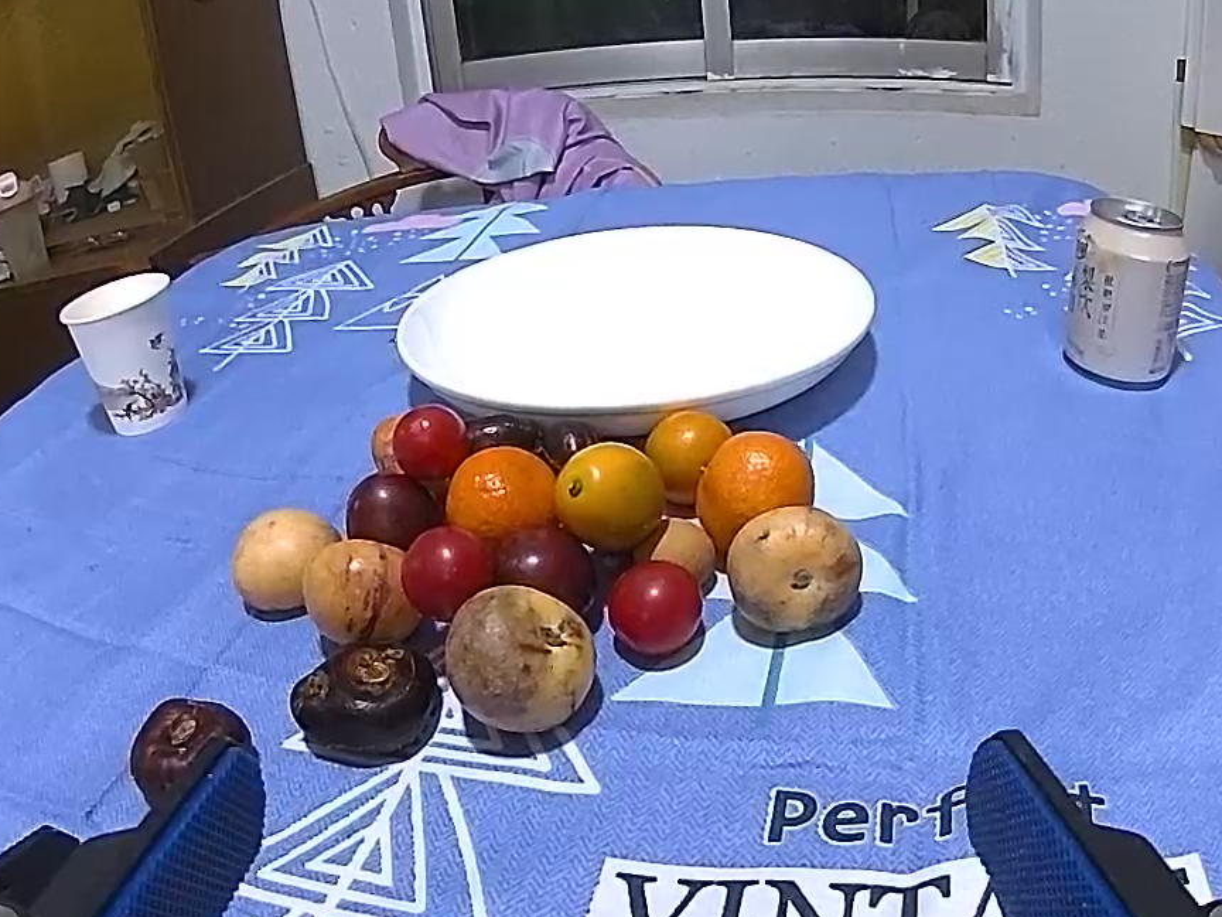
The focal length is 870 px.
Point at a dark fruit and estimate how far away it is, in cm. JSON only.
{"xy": [388, 505], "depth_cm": 32.8}
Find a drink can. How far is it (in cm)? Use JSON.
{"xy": [1126, 287], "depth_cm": 38.1}
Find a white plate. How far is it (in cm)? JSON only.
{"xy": [624, 326], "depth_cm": 50.6}
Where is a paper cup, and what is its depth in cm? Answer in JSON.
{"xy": [120, 326], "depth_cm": 43.9}
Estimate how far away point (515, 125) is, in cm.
123.9
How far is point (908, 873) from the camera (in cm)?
20.5
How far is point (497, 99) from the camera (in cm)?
125.4
